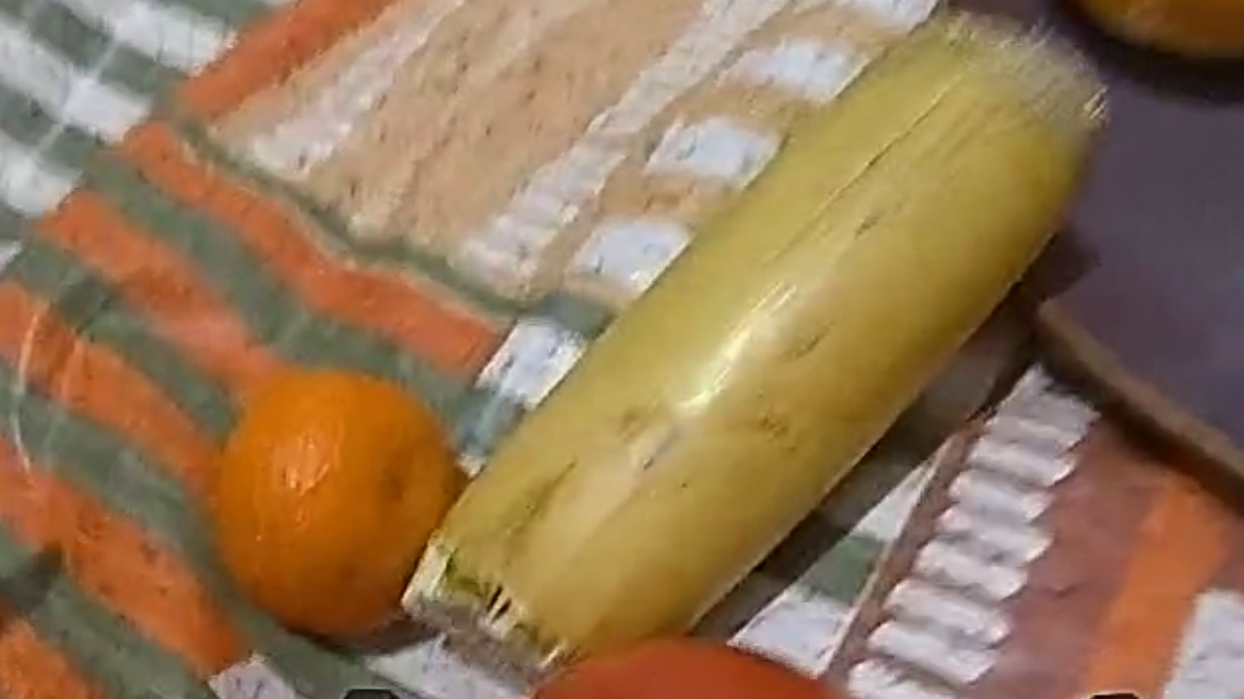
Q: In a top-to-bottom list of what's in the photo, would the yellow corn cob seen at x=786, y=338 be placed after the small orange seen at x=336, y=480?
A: No.
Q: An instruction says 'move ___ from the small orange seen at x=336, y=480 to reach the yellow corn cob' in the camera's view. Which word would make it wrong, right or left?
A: Left.
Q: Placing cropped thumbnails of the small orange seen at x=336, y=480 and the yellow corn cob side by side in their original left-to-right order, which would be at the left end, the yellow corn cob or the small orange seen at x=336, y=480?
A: The small orange.
